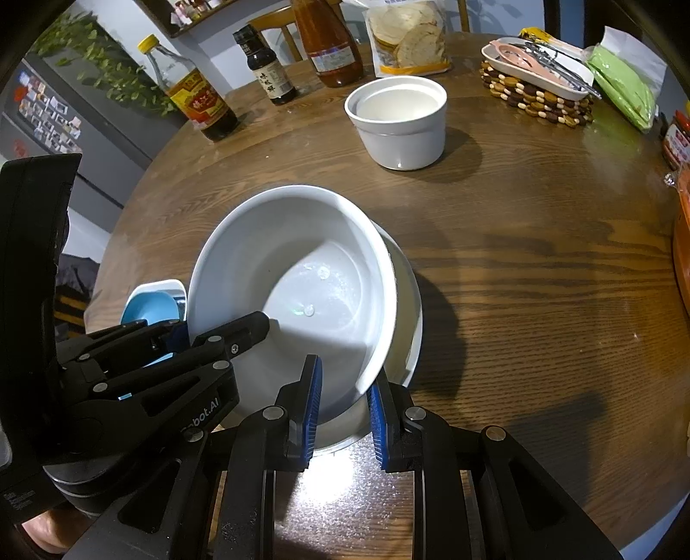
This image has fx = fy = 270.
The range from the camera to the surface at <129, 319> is 24 centimetres.
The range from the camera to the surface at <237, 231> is 14 centimetres.
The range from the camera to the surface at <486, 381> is 14 centimetres.
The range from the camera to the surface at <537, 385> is 13 centimetres.
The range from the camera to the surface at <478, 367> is 15 centimetres.
